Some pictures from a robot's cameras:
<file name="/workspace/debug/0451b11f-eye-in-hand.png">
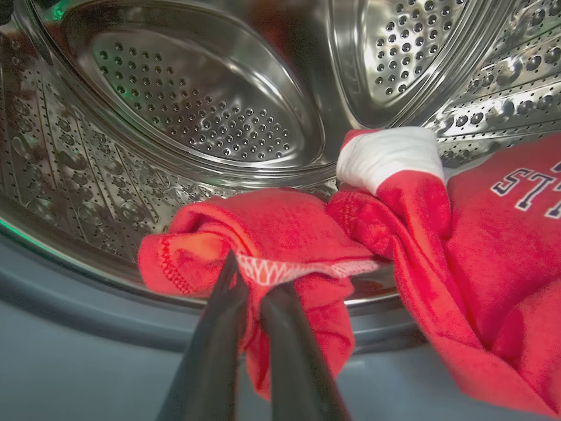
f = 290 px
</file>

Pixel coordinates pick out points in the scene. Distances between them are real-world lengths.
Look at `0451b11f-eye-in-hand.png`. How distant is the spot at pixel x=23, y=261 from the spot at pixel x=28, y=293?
0.017 metres
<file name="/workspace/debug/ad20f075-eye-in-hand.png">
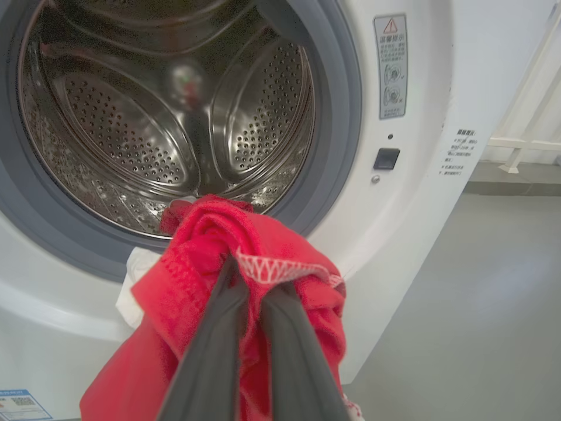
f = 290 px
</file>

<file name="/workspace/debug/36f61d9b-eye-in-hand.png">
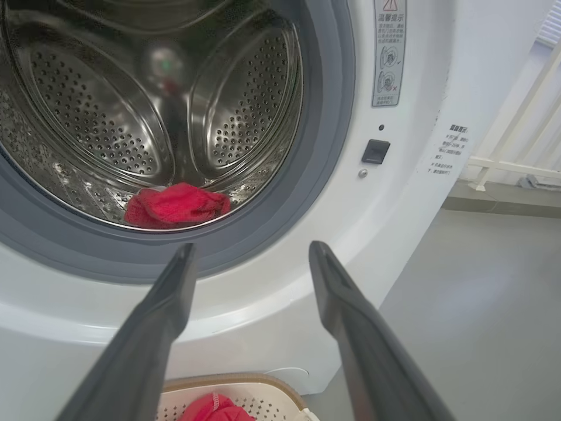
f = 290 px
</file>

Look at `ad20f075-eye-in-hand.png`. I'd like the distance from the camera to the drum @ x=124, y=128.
0.524 metres
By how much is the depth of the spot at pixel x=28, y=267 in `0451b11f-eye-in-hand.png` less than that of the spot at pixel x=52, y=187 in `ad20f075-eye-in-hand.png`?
0.142 metres
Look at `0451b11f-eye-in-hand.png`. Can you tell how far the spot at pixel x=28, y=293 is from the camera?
0.120 metres
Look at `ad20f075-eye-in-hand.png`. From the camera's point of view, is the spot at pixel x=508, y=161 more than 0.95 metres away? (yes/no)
yes
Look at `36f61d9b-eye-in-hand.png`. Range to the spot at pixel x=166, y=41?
0.435 metres
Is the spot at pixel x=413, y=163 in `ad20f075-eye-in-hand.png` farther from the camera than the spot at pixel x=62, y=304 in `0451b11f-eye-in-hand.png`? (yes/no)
yes
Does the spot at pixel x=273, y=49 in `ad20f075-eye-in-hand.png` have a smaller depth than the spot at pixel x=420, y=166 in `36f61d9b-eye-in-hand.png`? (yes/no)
no
